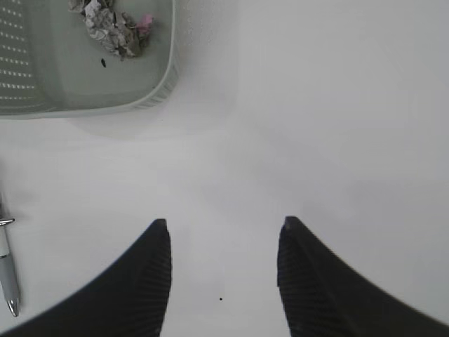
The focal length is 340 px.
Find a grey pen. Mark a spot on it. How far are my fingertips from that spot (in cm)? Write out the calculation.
Where the fingertips would meet: pixel (222, 227), depth: about 12.1 cm
Grey pen: pixel (8, 279), depth: about 30.4 cm
Ahead = object depth - fingertip depth = 30.4 - 12.1 = 18.3 cm
Right of the fingertips: about -18.9 cm
Down from the fingertips: about 8.3 cm
Total distance = sqrt(ahead^2 + right^2 + down^2) = sqrt(18.3^2 + (-18.9)^2 + 8.3^2) = 27.6 cm
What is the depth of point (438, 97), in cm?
30.3
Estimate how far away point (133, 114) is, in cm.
30.9
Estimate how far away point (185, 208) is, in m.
0.309
